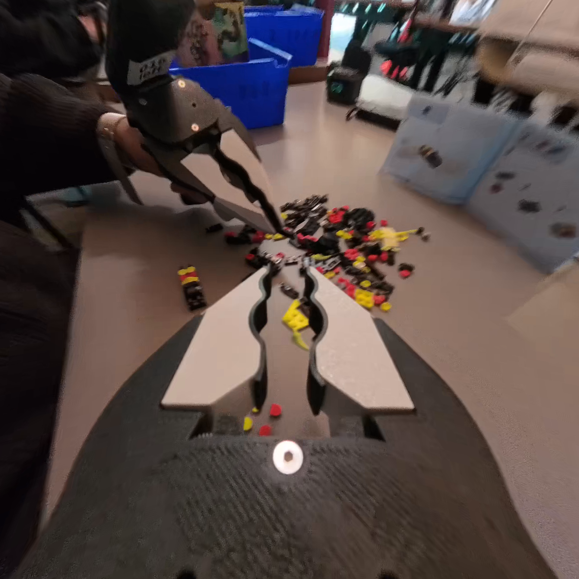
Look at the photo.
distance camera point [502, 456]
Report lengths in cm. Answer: 16.0
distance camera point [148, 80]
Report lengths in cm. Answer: 20.1
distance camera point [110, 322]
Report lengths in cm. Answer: 22.3
